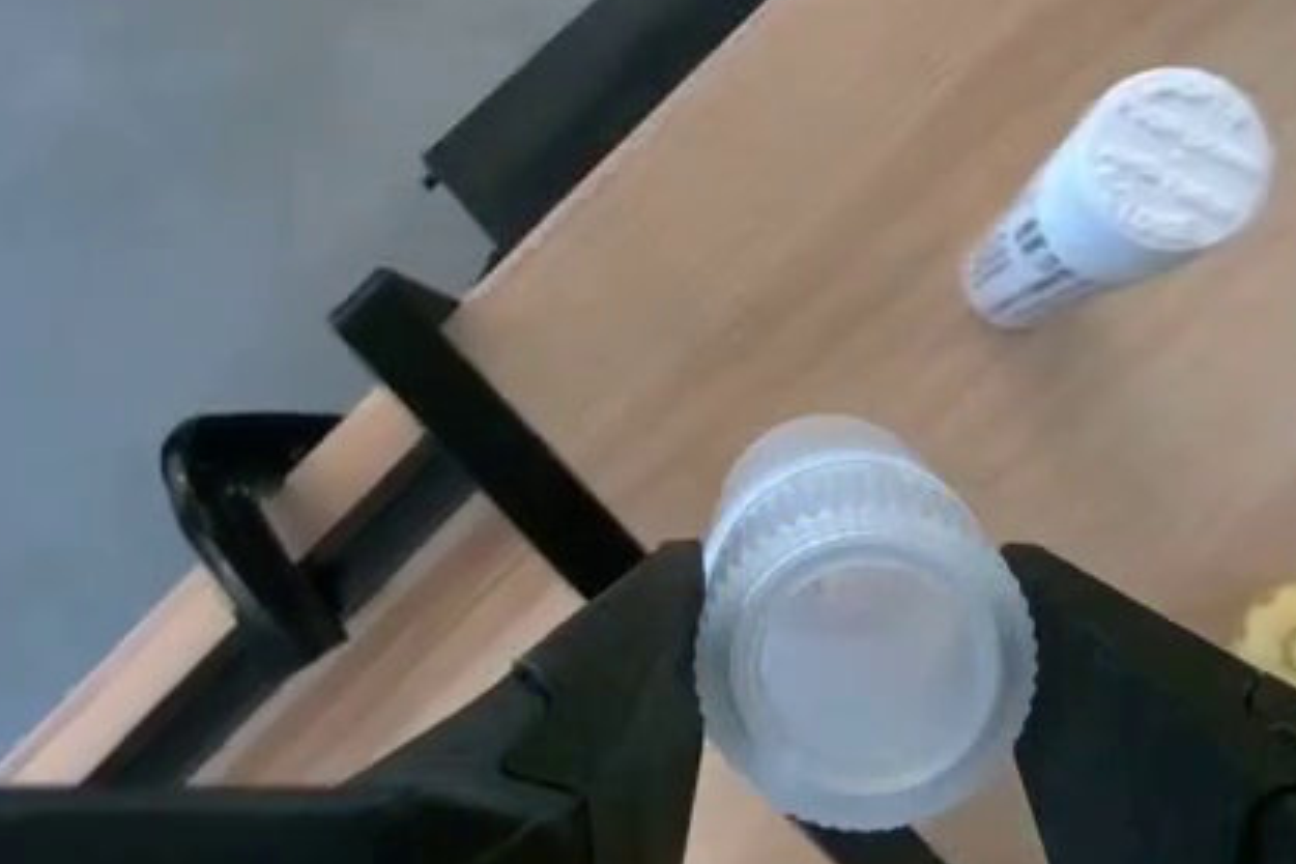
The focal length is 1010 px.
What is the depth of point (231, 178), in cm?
117.5
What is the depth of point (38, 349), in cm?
118.1
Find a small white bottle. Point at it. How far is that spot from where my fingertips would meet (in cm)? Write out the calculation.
Where the fingertips would meet: at (870, 594), depth: about 11.0 cm
Small white bottle: at (1148, 191), depth: about 9.4 cm
Ahead = object depth - fingertip depth = 9.4 - 11.0 = -1.6 cm
Right of the fingertips: about 2.5 cm
Down from the fingertips: about -4.0 cm
Distance = sqrt(ahead^2 + right^2 + down^2) = sqrt((-1.6)^2 + 2.5^2 + (-4.0)^2) = 5.0 cm
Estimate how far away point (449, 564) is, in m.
0.32
